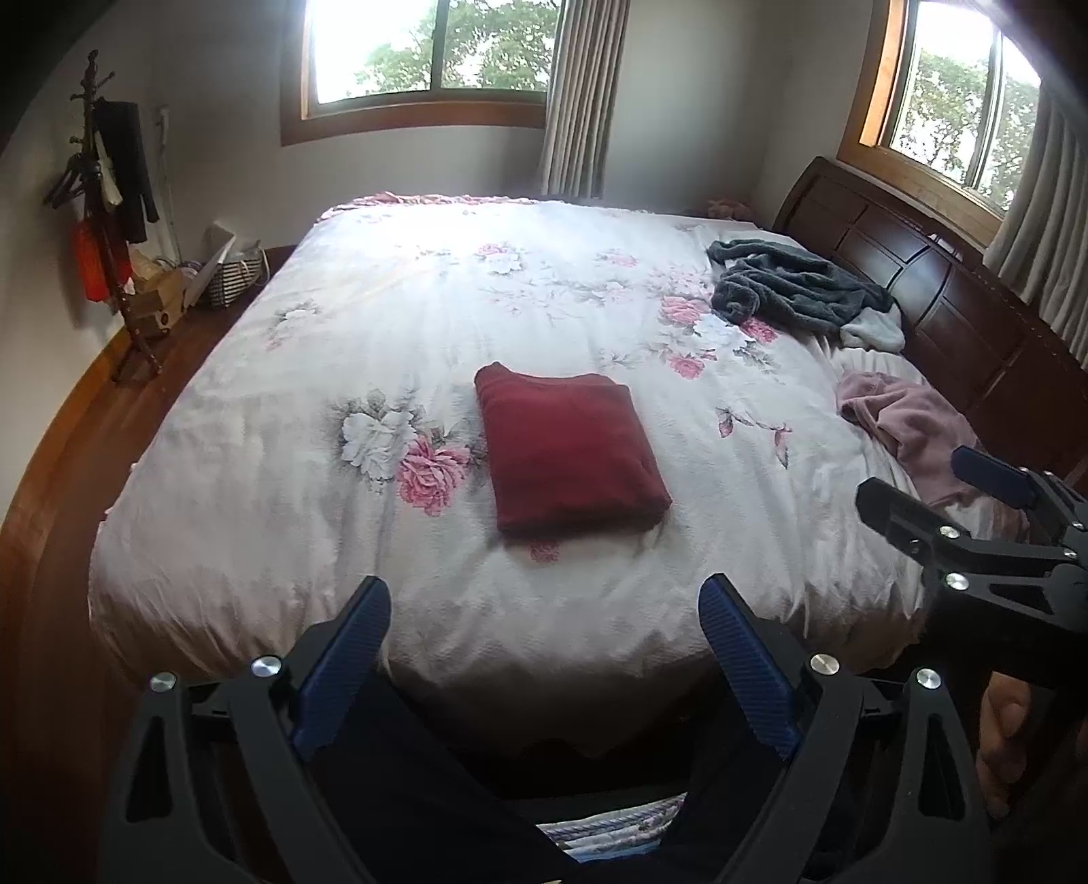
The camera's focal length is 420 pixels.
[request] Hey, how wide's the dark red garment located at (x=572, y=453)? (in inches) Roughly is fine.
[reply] about 10 in
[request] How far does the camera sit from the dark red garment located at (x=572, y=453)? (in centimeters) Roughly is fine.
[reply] about 57 cm
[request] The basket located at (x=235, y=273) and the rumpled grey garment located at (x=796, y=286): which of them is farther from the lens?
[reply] the basket
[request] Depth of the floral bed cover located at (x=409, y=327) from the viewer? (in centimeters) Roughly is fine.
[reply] about 83 cm
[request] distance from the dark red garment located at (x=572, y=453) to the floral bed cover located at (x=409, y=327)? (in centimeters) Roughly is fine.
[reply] about 50 cm
